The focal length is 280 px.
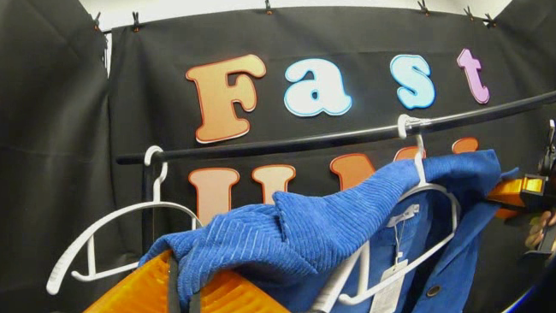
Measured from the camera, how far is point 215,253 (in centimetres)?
11.7

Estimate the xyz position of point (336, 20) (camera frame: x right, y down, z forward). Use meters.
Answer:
(0.277, -0.586, 0.966)

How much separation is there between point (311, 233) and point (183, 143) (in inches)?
31.08

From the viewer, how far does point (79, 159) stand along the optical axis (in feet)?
2.13

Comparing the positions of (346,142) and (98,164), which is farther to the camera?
(98,164)

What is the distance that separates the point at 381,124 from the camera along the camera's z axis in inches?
34.47

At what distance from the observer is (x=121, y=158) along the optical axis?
355mm

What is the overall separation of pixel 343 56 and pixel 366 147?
37.6 cm

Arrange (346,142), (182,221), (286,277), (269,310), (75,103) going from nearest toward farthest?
(269,310) < (286,277) < (346,142) < (75,103) < (182,221)

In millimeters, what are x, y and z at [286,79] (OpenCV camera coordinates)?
(41, -296, 912)

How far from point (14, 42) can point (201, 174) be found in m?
0.68

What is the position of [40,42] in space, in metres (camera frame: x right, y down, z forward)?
(-0.581, -0.326, 0.437)

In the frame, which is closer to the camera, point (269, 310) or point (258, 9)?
point (269, 310)

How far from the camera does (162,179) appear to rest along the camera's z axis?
0.38m

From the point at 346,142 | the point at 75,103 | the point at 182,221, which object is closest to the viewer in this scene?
the point at 346,142

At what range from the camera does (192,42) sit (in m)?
0.94

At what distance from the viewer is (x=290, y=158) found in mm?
850

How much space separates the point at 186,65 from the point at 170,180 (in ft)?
1.59

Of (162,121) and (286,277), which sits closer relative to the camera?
(286,277)

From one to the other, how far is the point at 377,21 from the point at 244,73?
2.053 feet

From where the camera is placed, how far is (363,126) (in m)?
0.88

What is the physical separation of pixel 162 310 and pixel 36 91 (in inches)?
27.41

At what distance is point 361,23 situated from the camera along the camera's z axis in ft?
3.14
